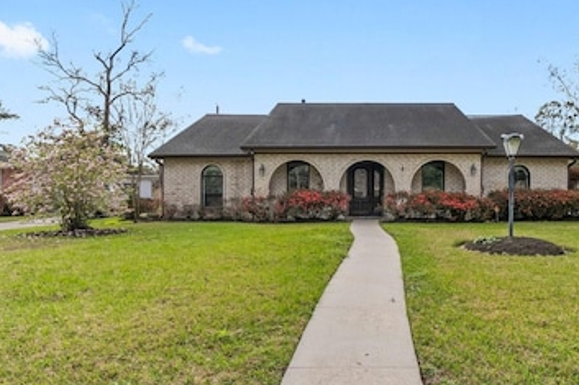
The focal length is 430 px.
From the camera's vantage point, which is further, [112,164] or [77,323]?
[112,164]

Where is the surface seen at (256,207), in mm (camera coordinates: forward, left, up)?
(18080, 1137, -617)

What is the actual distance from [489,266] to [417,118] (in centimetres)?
1374

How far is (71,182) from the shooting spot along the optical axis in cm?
1331

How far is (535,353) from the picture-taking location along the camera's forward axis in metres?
3.52

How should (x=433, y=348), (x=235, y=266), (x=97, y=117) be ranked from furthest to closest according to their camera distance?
1. (x=97, y=117)
2. (x=235, y=266)
3. (x=433, y=348)

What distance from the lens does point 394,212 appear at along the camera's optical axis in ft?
56.4

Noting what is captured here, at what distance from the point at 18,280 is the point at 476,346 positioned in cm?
667

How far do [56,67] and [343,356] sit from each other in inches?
922

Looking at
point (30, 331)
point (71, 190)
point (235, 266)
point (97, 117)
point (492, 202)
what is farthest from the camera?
point (97, 117)

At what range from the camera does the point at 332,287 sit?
20.4 ft

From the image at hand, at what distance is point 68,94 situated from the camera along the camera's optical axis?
2357 cm

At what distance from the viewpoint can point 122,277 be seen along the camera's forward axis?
7.32 meters

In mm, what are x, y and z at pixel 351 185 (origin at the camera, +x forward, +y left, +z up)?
(19614, -2992, 283)

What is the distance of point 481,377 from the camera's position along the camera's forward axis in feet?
10.4

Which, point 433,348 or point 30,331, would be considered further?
point 30,331

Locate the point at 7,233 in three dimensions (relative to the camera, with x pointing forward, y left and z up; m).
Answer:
(14.77, 8.25, -1.26)

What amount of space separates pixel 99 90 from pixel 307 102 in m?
9.93

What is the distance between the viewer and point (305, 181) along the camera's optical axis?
19.7 m

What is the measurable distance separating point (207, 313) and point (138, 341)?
2.89ft

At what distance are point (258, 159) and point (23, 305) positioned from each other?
13572 millimetres

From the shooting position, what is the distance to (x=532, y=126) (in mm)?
19481

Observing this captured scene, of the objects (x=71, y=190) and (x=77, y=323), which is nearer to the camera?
(x=77, y=323)
